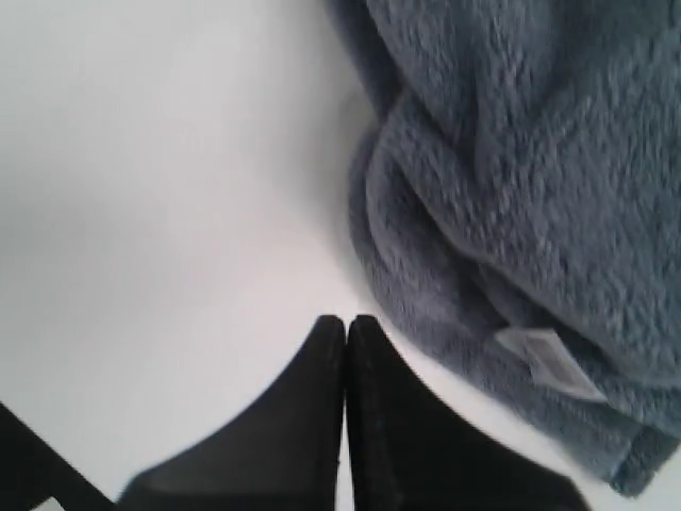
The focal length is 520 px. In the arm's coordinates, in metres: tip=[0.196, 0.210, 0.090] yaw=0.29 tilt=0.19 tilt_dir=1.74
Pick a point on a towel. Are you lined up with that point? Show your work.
Towel: at (511, 159)
Where the gripper would land: (333, 274)
Gap right in the image ≈ 0.042 m
Gap up in the image ≈ 0.051 m
Image right, in the arm's axes = (cos(yaw), sin(yaw)) = (cos(0.29), sin(0.29)) = (0.958, 0.286)
Image up, in the arm's axes = (-sin(yaw), cos(yaw)) = (-0.286, 0.958)
Move = gap right × image right + gap up × image up = 0.042 × (0.958, 0.286) + 0.051 × (-0.286, 0.958) = (0.026, 0.061) m
Target = tip + move = (0.196, 0.210) + (0.026, 0.061) = (0.222, 0.271) m
Length of the move = √(0.026² + 0.061²) = 0.066 m
Lined up (within 0.02 m)? 0.066 ≥ 0.02, so no
